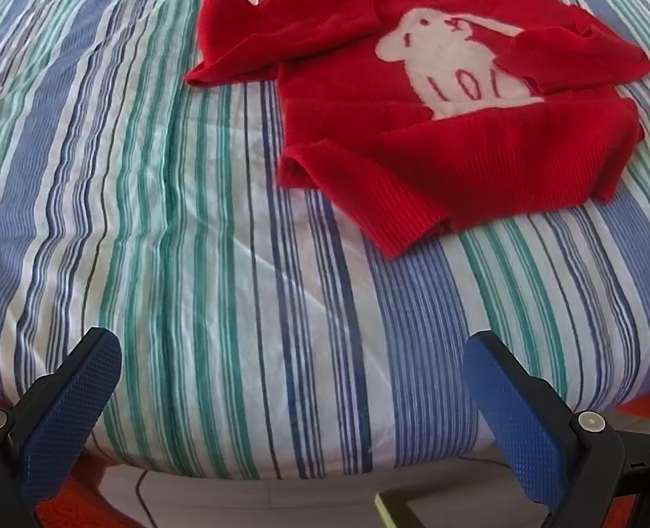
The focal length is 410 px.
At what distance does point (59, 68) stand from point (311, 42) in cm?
26.6

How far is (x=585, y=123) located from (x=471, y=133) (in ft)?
0.402

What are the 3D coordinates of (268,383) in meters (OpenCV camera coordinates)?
(-0.029, 0.063, 0.206)

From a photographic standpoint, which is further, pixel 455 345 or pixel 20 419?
pixel 455 345

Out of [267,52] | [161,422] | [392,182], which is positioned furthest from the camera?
[267,52]

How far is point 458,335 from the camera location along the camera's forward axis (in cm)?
21.5

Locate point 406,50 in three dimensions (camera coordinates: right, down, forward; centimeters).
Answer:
(7.3, -17.9, 31.0)

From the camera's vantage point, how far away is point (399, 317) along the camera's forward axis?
0.220 meters

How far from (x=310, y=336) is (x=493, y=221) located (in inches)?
5.27

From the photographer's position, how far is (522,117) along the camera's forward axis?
26.0 cm

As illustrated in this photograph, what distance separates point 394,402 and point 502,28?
1.133 feet

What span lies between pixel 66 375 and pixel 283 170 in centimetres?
19.6

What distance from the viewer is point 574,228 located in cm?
24.0

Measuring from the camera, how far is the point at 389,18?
0.329 m

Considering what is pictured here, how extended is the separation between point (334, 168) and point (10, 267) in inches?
9.56

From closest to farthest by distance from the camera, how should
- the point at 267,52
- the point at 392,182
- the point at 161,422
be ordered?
the point at 161,422, the point at 392,182, the point at 267,52

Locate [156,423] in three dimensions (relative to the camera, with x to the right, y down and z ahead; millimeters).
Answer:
(-89, 89, 197)

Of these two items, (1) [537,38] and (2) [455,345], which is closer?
(2) [455,345]

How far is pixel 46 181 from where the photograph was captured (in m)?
0.264

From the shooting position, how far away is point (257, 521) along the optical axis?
0.641 metres

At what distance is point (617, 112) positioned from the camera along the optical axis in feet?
0.885

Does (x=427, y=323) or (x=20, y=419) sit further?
(x=427, y=323)

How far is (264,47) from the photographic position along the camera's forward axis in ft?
0.962
